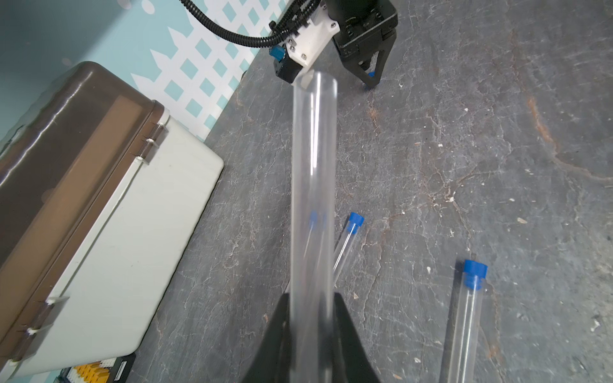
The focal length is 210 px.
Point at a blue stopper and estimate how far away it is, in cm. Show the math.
Position in the image: (475, 270)
Opposite edges: (471, 288), (476, 262)
Size in pixels = sqrt((476 - 471)^2 + (288 - 262)^2) = 26 px
Actual size: about 2.1 cm
Depth = focal length * actual size / size in pixels = 210 * 2.1 / 26 = 17.0 cm
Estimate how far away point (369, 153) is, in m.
0.287
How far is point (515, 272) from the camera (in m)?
0.177
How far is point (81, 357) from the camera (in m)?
0.253
